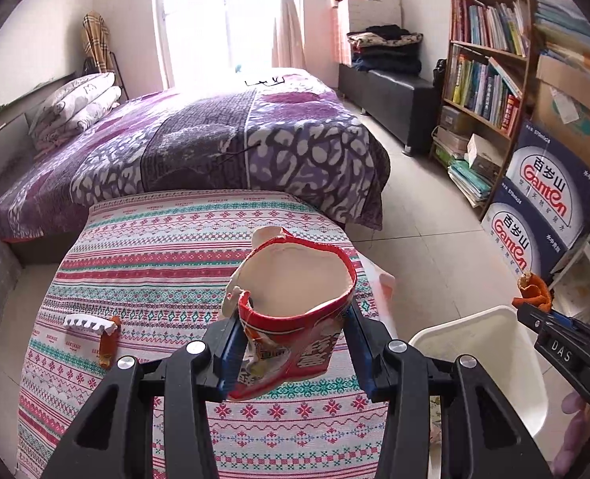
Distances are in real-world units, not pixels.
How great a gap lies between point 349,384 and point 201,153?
1.634 ft

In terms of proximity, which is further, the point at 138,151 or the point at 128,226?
the point at 138,151

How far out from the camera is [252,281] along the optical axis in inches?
3.86

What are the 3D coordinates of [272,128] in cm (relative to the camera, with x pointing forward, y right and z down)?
(48.6, -4.8, -24.0)

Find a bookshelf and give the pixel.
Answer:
(488, 78)

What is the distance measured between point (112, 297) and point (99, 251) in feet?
0.402

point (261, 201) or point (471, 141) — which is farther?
point (471, 141)

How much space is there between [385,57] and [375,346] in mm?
1851

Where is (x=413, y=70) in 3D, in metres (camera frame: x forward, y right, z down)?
(1.271, 0.833, -1.203)

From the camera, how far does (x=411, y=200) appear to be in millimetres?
870

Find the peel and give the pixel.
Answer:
(533, 292)

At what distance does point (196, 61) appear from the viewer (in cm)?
185.1

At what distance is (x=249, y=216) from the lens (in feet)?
1.357

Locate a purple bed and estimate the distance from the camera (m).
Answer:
(203, 137), 0.482 m

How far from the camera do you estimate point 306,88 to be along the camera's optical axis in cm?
79.3

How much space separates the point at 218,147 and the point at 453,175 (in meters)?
0.916

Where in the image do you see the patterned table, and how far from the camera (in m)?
(163,256), 0.342 m

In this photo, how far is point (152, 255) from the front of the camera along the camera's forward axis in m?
0.341

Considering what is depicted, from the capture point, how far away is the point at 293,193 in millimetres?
524

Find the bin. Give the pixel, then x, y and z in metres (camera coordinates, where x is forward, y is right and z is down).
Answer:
[488,343], at (0.289, 0.329, 0.177)

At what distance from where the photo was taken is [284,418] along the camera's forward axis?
7.78 inches

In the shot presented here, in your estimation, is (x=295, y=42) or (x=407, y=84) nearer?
(x=407, y=84)
